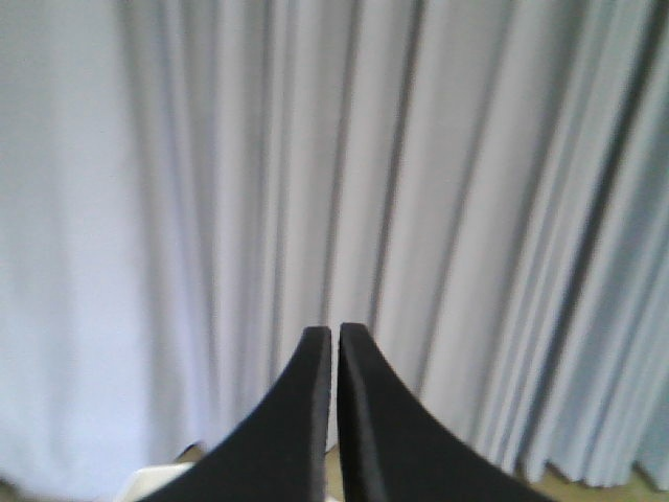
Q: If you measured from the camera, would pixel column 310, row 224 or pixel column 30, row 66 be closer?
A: pixel column 30, row 66
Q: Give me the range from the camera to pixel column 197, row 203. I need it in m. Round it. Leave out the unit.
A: 1.02
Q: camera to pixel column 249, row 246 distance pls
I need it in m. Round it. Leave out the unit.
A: 1.09
